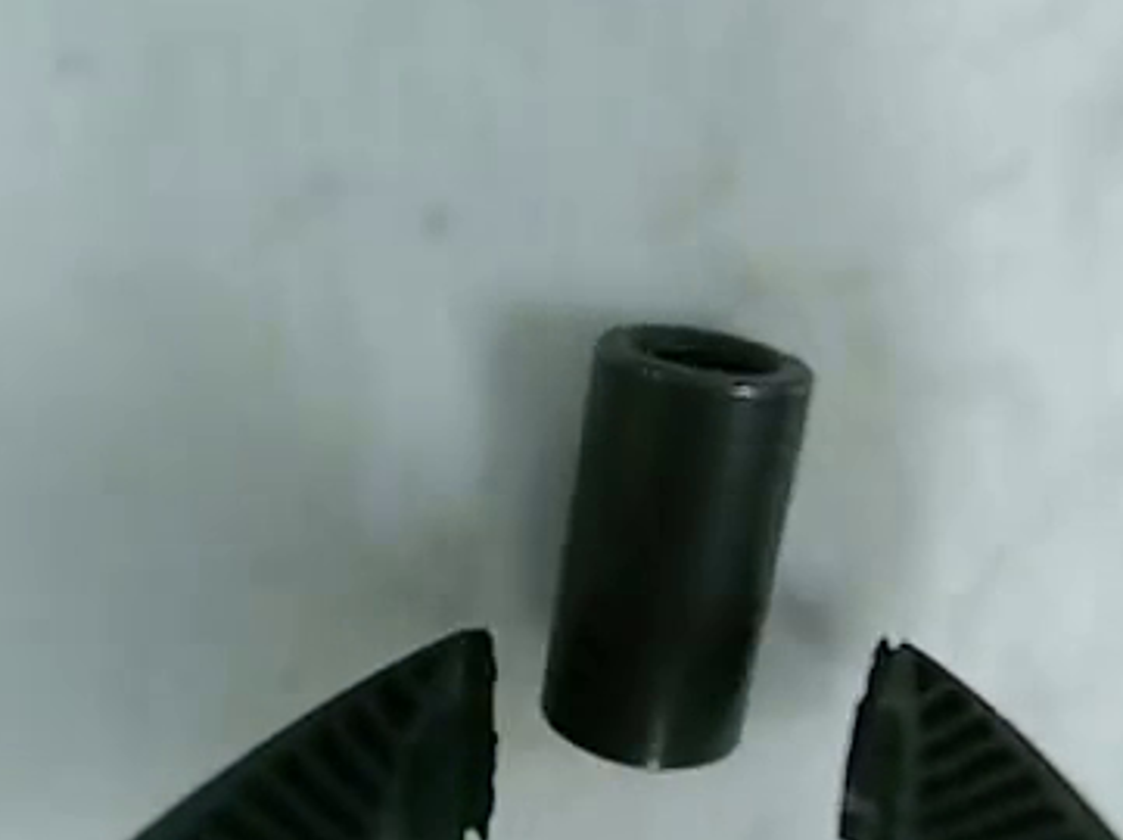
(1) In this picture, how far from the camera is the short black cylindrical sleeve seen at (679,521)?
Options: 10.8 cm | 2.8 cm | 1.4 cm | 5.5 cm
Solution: 10.8 cm
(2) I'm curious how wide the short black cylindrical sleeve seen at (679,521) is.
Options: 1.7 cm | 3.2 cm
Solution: 1.7 cm
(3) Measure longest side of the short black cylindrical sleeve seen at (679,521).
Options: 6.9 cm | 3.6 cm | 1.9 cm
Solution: 3.6 cm
